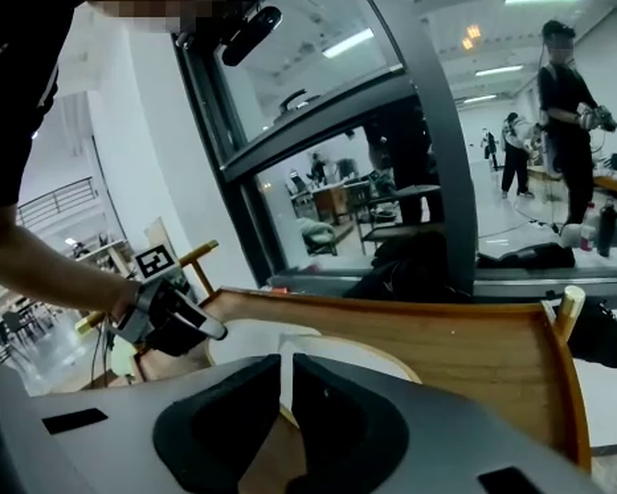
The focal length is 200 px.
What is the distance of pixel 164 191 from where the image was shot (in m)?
0.760

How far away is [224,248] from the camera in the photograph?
937 millimetres

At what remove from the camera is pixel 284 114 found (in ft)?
2.173

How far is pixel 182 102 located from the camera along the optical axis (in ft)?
2.495

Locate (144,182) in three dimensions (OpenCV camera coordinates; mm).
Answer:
(-910, -385, 894)

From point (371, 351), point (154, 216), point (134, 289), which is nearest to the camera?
point (371, 351)

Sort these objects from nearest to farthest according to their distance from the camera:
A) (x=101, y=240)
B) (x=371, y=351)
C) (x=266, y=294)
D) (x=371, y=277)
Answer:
(x=371, y=351), (x=266, y=294), (x=371, y=277), (x=101, y=240)

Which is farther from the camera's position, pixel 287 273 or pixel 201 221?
pixel 287 273

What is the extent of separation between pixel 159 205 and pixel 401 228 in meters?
1.170

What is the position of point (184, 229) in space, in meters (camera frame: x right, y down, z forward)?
(-0.546, -0.083, 0.788)

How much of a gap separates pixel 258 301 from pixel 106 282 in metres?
0.284

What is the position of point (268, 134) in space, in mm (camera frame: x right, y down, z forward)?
(-145, -429, 698)

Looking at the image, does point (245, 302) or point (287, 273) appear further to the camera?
point (287, 273)

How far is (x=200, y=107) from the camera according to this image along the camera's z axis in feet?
2.661

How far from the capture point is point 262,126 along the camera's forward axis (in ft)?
2.892

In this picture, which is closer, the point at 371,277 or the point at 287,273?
the point at 371,277

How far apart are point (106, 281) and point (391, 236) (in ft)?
3.000

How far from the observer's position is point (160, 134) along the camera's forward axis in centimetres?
69.7

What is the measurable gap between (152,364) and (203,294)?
649mm

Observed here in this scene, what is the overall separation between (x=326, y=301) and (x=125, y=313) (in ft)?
1.044

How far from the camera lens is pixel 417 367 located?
176mm

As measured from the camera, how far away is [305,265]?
1258 millimetres

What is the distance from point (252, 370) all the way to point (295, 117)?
72.4cm
